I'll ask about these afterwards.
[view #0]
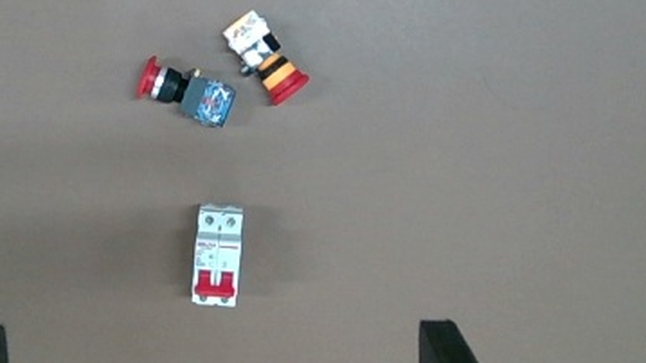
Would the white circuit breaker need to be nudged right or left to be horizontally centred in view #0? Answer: Right.
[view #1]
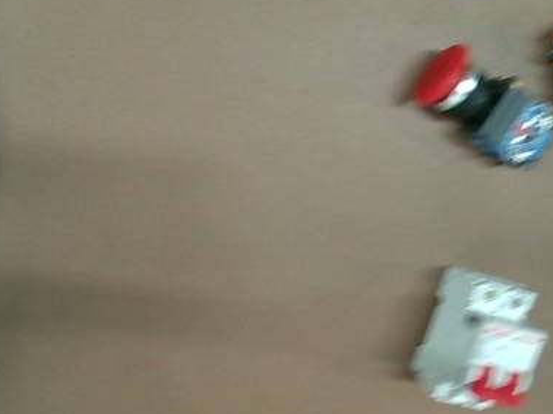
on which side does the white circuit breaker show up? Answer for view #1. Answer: Right.
